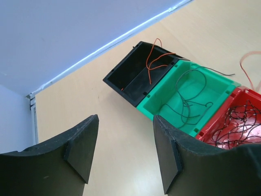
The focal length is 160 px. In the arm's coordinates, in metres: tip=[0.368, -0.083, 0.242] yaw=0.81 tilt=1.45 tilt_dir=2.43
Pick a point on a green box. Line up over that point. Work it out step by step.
Green box: pixel (212, 78)
Spot straight below the gripper: (164, 161)
Gap right in the image: about 0.125 m
Gap up in the image: about 0.151 m
Image right, in the arm's axes = (cos(yaw), sin(yaw)) = (cos(0.81), sin(0.81)) = (0.689, 0.724)
Image up, in the arm's axes = (-sin(yaw), cos(yaw)) = (-0.724, 0.689)
Move = gap right * image right + gap up * image up = 0.125 * (0.689, 0.724) + 0.151 * (-0.724, 0.689) = (-0.023, 0.195) m
Goal = tip + move = (0.368, -0.083) + (-0.023, 0.195) = (0.345, 0.112) m
Length of the move = sqrt((-0.023)^2 + 0.195^2) = 0.196 m
Lined up before moving (within 0.02 m)? 0.196 >= 0.02, so no
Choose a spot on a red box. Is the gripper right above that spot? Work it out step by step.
Red box: pixel (238, 96)
Spot straight below the gripper: (164, 161)
Gap right in the image: about 0.152 m
Gap up in the image: about 0.087 m
Image right, in the arm's axes = (cos(yaw), sin(yaw)) = (cos(0.81), sin(0.81)) = (0.689, 0.724)
Image up, in the arm's axes = (-sin(yaw), cos(yaw)) = (-0.724, 0.689)
Move = gap right * image right + gap up * image up = 0.152 * (0.689, 0.724) + 0.087 * (-0.724, 0.689) = (0.042, 0.170) m
Goal = tip + move = (0.368, -0.083) + (0.042, 0.170) = (0.410, 0.087) m
Length of the move = sqrt(0.042^2 + 0.170^2) = 0.175 m
Lined up (within 0.02 m)? 0.175 >= 0.02, so no
